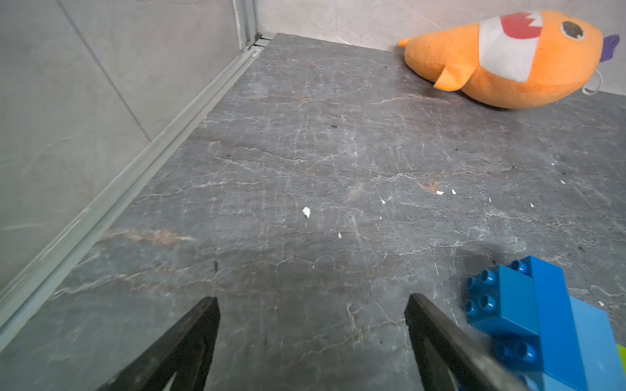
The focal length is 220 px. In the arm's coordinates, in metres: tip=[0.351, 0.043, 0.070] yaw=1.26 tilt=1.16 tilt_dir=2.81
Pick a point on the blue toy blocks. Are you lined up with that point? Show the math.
Blue toy blocks: at (542, 324)
Where the gripper would land, going straight down: (308, 332)
Offset right in the picture ≈ 0.133 m
Offset up in the picture ≈ 0.000 m
Picture right, in the arm's axes = (cos(yaw), sin(yaw)) = (cos(1.26), sin(1.26)) = (0.306, 0.952)
Picture up, in the arm's axes = (-sin(yaw), cos(yaw)) = (-0.952, 0.306)
Move = offset right × picture right + offset up × picture up = 0.133 × (0.306, 0.952) + 0.000 × (-0.952, 0.306) = (0.041, 0.127) m
New position = tip + move = (0.351, 0.043) + (0.041, 0.127) = (0.392, 0.170) m
Length of the move = √(0.041² + 0.127²) = 0.133 m
Lined up (within 0.02 m)? 0.133 ≥ 0.02, so no
